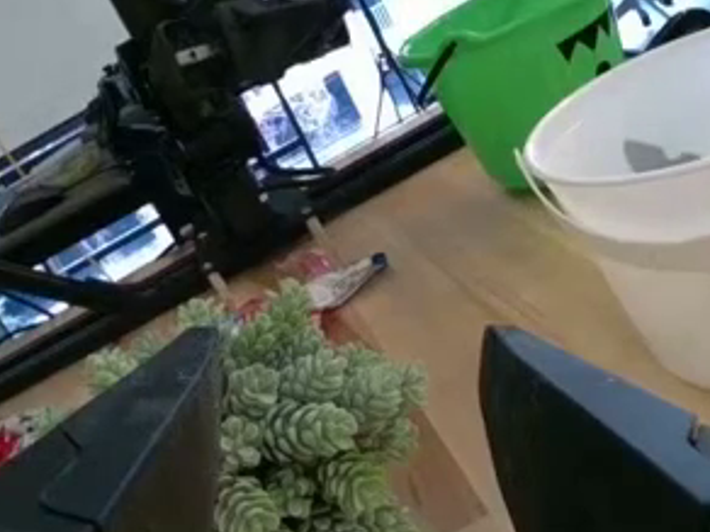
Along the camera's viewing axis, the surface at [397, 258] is 62cm out.
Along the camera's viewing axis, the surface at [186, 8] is 61cm out.
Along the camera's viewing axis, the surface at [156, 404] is 8cm out.
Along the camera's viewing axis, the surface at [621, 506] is 7cm out.
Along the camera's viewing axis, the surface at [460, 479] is 38cm out.
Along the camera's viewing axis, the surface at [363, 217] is 73cm out.
